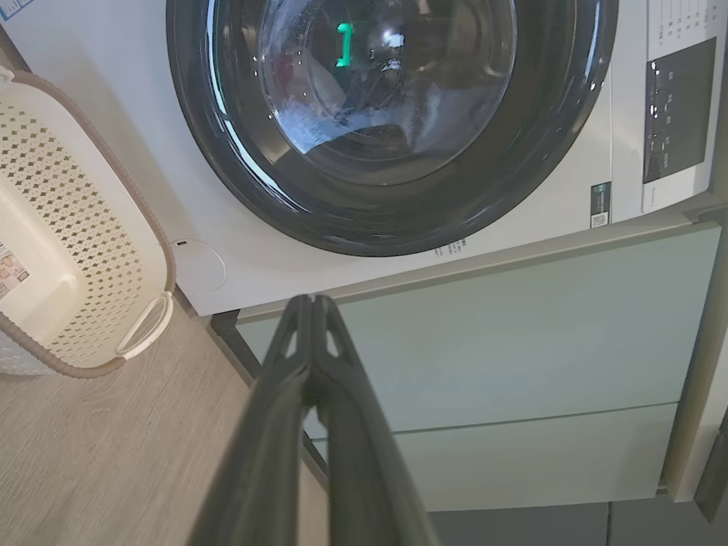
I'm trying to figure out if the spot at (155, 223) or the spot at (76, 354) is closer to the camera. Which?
The spot at (76, 354) is closer to the camera.
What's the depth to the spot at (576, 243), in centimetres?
Looks like 59.2 centimeters.
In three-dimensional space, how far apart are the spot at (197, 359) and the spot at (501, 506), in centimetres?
Close to 92.3 centimeters.
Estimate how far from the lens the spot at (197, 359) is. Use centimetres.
Estimated at 74.6 centimeters.
